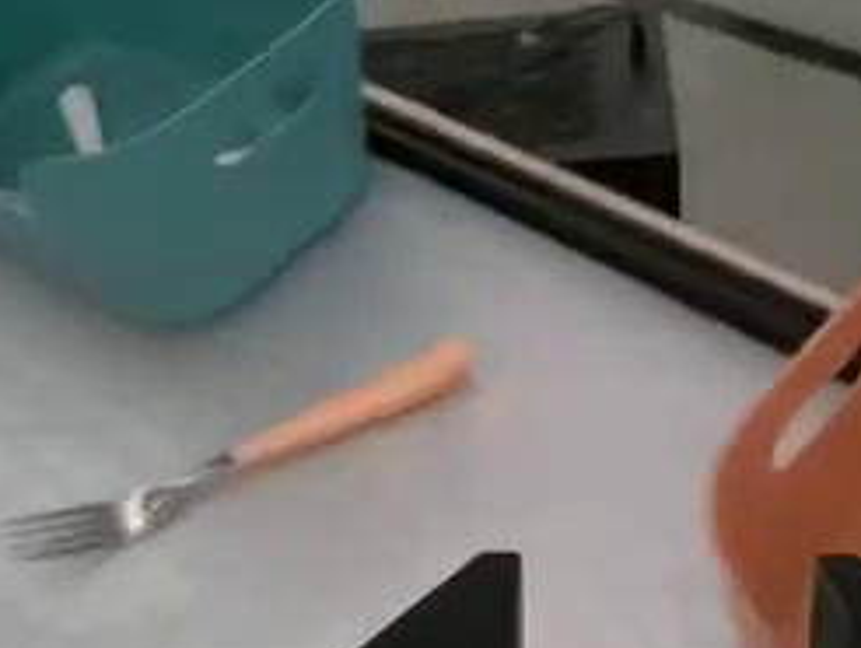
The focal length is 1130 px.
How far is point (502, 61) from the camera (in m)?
1.26
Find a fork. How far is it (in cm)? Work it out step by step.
Pixel: (96, 527)
Edge pixels: (15, 555), (468, 368)
Size in the image = sqrt((468 - 15)^2 + (555 - 368)^2) = 490 px
Actual size ≈ 20.8 cm
Depth = focal length * actual size / size in the image = 1130 * 20.8 / 490 = 48.0 cm
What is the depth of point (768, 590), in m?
0.41
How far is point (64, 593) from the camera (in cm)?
45.8
